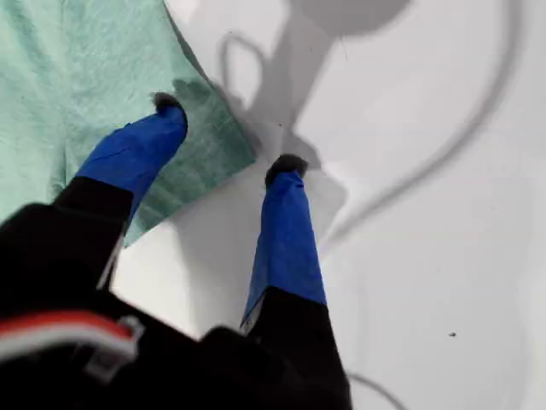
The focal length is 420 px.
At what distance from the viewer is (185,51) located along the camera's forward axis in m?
0.177
